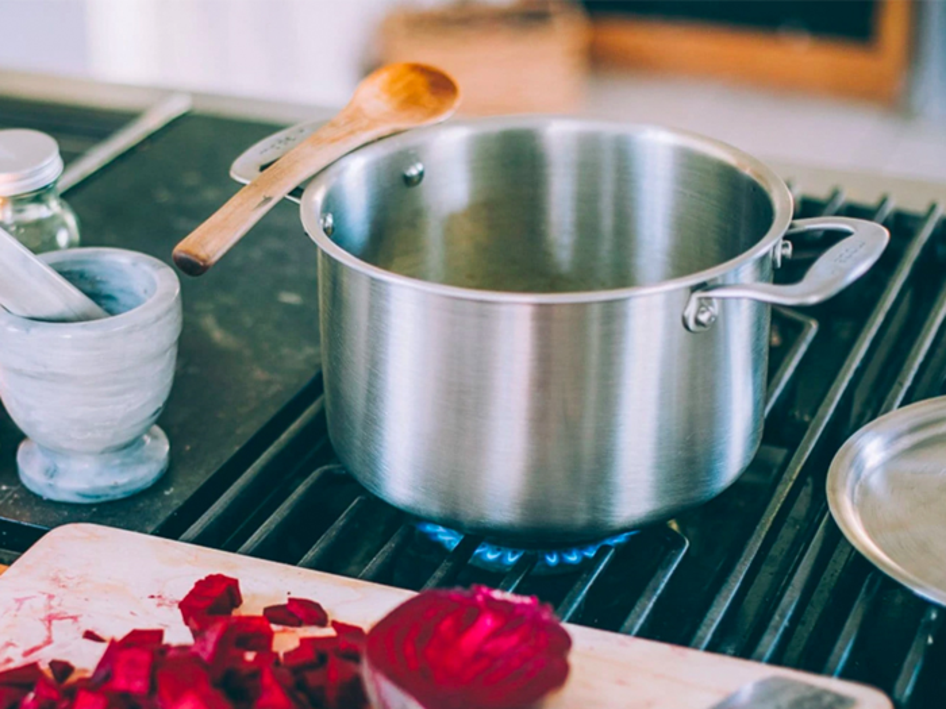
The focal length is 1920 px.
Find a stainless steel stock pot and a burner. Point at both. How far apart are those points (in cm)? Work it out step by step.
Stainless steel stock pot: at (554, 318), depth: about 85.0 cm
Burner: at (510, 557), depth: about 96.3 cm
Difference in the image plane: about 11.9 cm
Depth difference = 96.3 - 85.0 = 11.3 cm
Distance = sqrt(difference in the image plane^2 + depth difference^2) = sqrt(11.9^2 + 11.3^2) = 16.4 cm
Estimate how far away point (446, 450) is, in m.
0.905
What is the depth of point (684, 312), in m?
0.867
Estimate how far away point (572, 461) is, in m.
0.896
